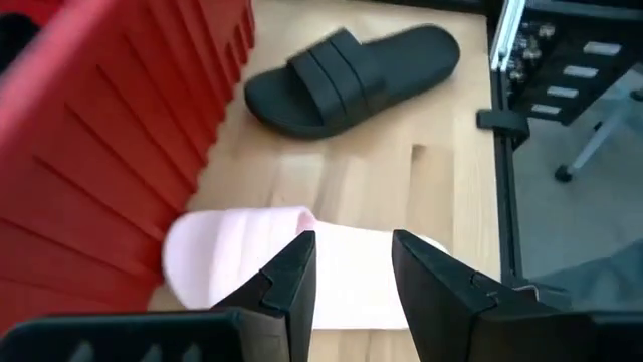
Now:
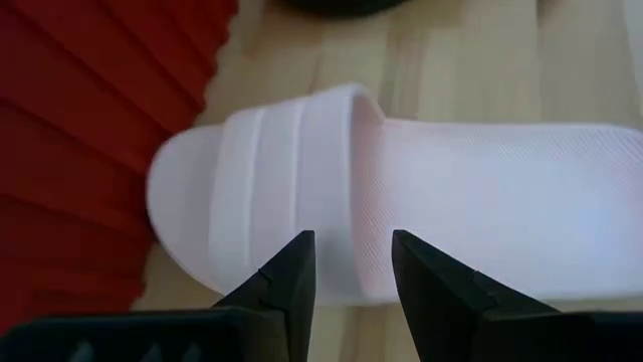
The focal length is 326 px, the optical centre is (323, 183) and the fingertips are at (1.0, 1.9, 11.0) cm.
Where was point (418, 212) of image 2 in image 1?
[328, 281]
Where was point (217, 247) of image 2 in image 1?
[214, 296]
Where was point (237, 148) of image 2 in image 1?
[230, 237]
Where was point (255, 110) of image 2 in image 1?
[242, 209]
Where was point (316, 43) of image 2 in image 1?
[278, 155]
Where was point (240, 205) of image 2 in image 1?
[232, 272]
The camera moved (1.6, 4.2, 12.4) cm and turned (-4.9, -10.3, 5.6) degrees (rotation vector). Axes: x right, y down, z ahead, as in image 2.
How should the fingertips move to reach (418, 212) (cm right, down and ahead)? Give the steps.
Match in image 1: (328, 281)
Lens distortion: small
Corrected for the turn = (328, 281) rotated by (4.9, 10.3, -5.6) degrees = (395, 249)
Disparity in y = 249 - 212 = 37 px
Pixels from centre = 249 - 183 = 66 px
Depth = (focal length * move down - pixels from centre * move ahead) / disparity = (326 * 4.2 - 66 * 12.4) / 37 = (1369.2 - 818.4) / 37 = 550.8 / 37 = 14.9 cm
Right of the camera = (x - centre x) * depth / focal length = (418 - 323) * 14.9 / 326 = 4.3 cm
Down from the camera = (y - centre y) * depth / focal length = (212 - 183) * 14.9 / 326 = 1.3 cm
Offset = (right, down, depth) - fingertips = (4.3, 1.3, 14.9) - (1.0, 1.9, 11.0) = (3.3, -0.6, 3.9) cm
Would the fingertips close on that exact spot? no
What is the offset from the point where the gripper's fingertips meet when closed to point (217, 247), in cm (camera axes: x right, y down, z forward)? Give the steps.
Match in image 1: (214, 296)
Lens distortion: small
Corrected for the turn = (214, 296) rotated by (4.9, 10.3, -5.6) degrees = (287, 268)
Disparity in x = 287 - 217 = 70 px
Pixels from centre = 287 - 323 = -36 px
Depth = (focal length * move right - pixels from centre * move ahead) / disparity = (326 * 1.6 - (-36) * 12.4) / 70 = (521.6 - (-446.4)) / 70 = 968 / 70 = 13.8 cm
Right of the camera = (x - centre x) * depth / focal length = (217 - 323) * 13.8 / 326 = -4.5 cm
Down from the camera = (y - centre y) * depth / focal length = (247 - 183) * 13.8 / 326 = 2.7 cm
Offset = (right, down, depth) - fingertips = (-4.5, 2.7, 13.8) - (1.0, 1.9, 11.0) = (-5.5, 0.8, 2.8) cm
Would the fingertips close on that exact spot? no
